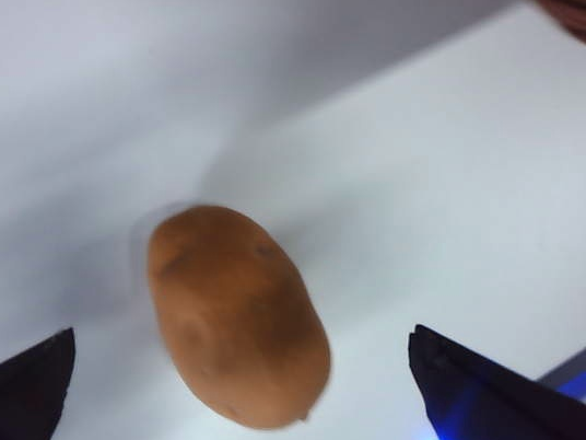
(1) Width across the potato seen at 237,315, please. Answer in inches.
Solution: 2 in
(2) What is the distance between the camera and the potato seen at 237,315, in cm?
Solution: Roughly 17 cm from the viewpoint.
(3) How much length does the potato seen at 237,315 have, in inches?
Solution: I'd say 3 in.
